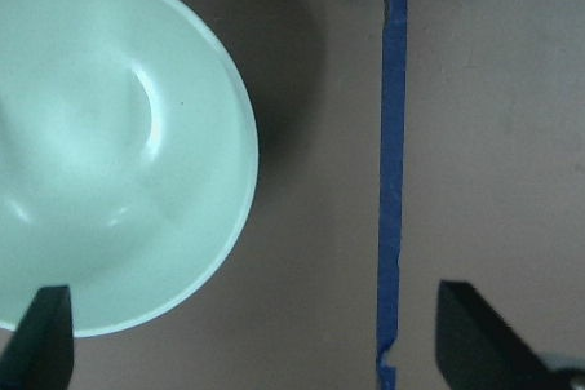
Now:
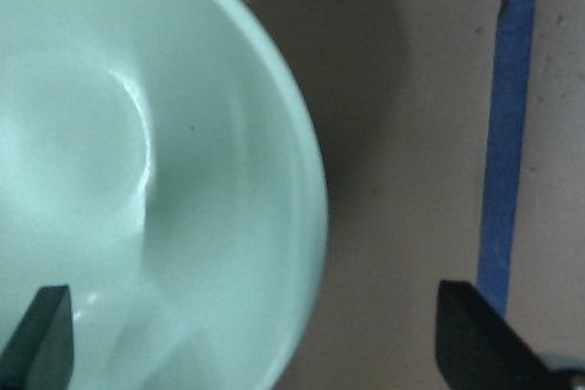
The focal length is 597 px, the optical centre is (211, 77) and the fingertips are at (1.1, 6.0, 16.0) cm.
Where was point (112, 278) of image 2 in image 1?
[130, 204]
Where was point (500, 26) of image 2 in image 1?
[385, 33]
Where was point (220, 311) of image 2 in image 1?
[197, 222]
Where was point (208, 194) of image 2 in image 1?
[192, 146]
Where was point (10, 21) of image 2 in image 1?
[64, 35]
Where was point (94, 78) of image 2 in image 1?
[117, 70]
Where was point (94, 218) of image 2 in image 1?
[117, 166]
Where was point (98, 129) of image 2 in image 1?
[119, 105]
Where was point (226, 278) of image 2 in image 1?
[202, 199]
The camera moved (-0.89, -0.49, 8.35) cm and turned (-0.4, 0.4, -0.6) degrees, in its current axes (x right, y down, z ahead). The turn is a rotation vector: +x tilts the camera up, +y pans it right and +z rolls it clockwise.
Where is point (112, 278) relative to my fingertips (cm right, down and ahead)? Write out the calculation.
Same point in image 1: (130, 204)
Lens distortion: small
Corrected for the turn = (130, 204) rotated by (0.4, -0.4, 0.6) degrees = (125, 199)
Disparity in y = 199 - 278 = -79 px
Pixels from centre = 199 - 77 = 122 px
Depth = (focal length × move down - pixels from centre × move ahead) / disparity = (597 × (-0.49) - 122 × 8.35) / (-79) = (-292.53 - 1018.7) / (-79) = -1311.23 / (-79) = 16.6 cm
Right of the camera = (x - centre x) × depth / focal length = (112 - 211) × 16.6 / 597 = -2.8 cm
Down from the camera = (y - centre y) × depth / focal length = (278 - 77) × 16.6 / 597 = 5.6 cm
Offset = (right, down, depth) - fingertips = (-2.8, 5.6, 16.6) - (1.1, 6.0, 16.0) = (-3.9, -0.4, 0.6) cm
Between the fingers? maybe
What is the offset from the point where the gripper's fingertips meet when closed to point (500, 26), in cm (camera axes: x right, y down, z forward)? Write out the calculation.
Same point in image 1: (385, 33)
Lens distortion: small
Corrected for the turn = (385, 33) rotated by (0.4, -0.4, 0.6) degrees = (381, 31)
Disparity in x = 381 - 500 = -119 px
Pixels from centre = 381 - 211 = 170 px
Depth = (focal length × move right - pixels from centre × move ahead) / disparity = (597 × (-0.89) - 170 × 8.35) / (-119) = (-531.33 - 1419.5) / (-119) = -1950.83 / (-119) = 16.4 cm
Right of the camera = (x - centre x) × depth / focal length = (500 - 211) × 16.4 / 597 = 7.9 cm
Down from the camera = (y - centre y) × depth / focal length = (26 - 77) × 16.4 / 597 = -1.4 cm
Offset = (right, down, depth) - fingertips = (7.9, -1.4, 16.4) - (1.1, 6.0, 16.0) = (6.8, -7.4, 0.4) cm
Between the fingers? no
